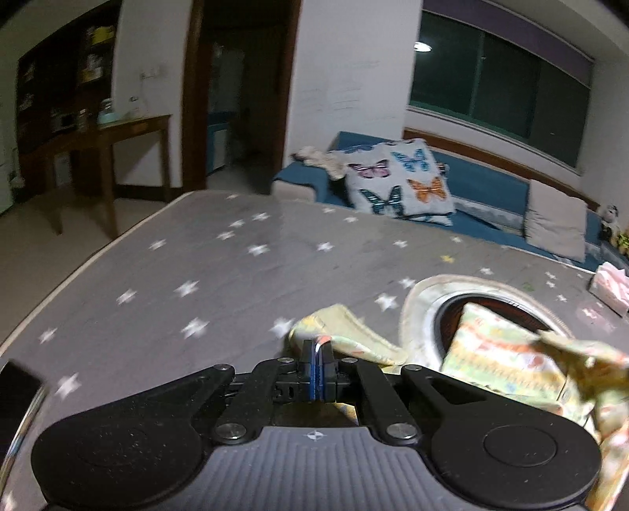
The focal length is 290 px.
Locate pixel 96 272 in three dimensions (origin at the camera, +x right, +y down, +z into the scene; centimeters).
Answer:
(-30.0, -0.5, 31.4)

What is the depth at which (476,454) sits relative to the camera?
0.153 feet

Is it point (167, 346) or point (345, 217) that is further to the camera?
point (345, 217)

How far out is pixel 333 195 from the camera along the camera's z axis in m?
1.508

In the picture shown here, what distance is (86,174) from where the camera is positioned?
2.266 meters

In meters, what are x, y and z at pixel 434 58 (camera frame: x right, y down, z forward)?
(1.020, -1.883, 1.847)

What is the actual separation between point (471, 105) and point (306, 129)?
156.4 cm

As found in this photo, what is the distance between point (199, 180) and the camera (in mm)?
2277

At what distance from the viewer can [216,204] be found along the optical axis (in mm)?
537

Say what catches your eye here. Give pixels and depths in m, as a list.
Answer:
- wooden desk (117,133): 1.362 m
- blue sofa (483,184): 1.633 m
- butterfly cushion (400,181): 1.430 m
- grey star-print table cover (177,275): 0.334 m

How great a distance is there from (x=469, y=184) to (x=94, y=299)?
6.467 ft

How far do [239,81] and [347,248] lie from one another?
3803 mm

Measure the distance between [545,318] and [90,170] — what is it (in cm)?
349.7

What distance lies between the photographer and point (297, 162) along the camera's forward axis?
1371 mm

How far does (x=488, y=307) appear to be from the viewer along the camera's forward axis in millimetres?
360

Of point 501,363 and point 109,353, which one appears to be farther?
point 501,363

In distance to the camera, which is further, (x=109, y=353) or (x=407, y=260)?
(x=407, y=260)

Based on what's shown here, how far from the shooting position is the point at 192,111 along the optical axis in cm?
184.2
